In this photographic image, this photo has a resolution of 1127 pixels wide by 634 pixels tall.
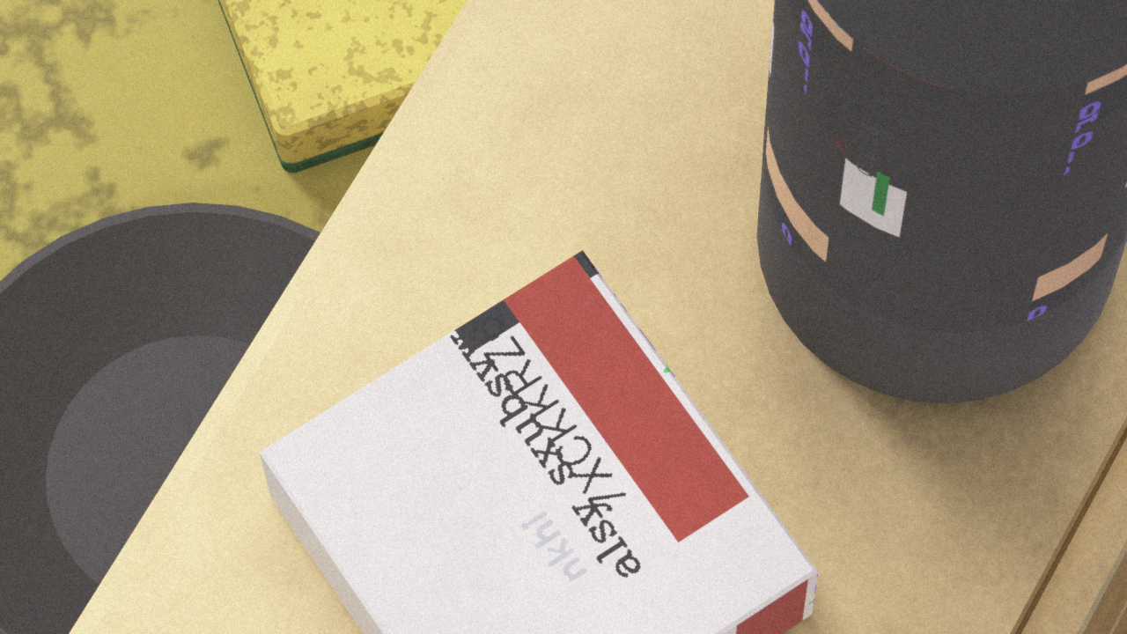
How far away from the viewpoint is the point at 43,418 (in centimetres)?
114.0

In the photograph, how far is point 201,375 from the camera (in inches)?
45.15

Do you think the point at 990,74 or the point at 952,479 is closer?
the point at 990,74

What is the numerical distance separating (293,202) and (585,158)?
351mm

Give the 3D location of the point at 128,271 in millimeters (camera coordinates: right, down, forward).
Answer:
(-127, -13, 1146)

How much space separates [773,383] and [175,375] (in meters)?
0.370

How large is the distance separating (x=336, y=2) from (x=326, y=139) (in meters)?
0.041

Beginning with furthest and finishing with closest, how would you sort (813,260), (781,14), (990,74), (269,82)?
1. (269,82)
2. (813,260)
3. (781,14)
4. (990,74)

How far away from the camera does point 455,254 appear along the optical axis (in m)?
0.823

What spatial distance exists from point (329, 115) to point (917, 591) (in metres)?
0.398

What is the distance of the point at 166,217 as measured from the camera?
1143 millimetres

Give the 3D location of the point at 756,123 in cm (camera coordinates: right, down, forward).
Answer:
(4.1, -4.1, 83.4)

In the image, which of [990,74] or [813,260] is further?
[813,260]

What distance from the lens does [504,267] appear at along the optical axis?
2.697ft

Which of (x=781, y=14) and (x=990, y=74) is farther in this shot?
(x=781, y=14)

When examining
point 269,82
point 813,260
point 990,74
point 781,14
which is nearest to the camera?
point 990,74

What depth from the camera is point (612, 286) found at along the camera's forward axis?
2.691 ft

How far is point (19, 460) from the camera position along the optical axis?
1.134 meters

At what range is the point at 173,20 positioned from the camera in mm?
1194

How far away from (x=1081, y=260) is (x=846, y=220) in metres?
0.049

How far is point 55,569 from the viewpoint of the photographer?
1.122 metres

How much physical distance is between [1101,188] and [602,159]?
0.460 ft

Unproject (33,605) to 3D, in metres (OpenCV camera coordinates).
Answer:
(-0.150, 0.082, 1.109)
